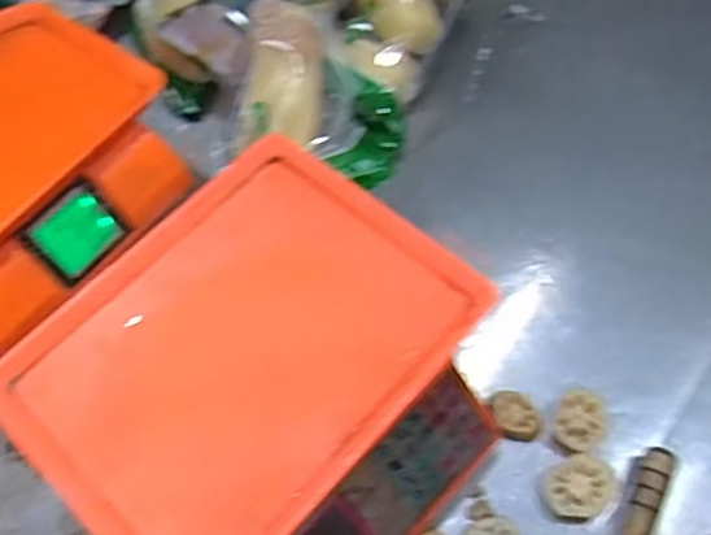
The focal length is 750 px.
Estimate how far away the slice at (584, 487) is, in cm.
58.0
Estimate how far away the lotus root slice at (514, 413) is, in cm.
61.3
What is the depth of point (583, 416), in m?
0.595
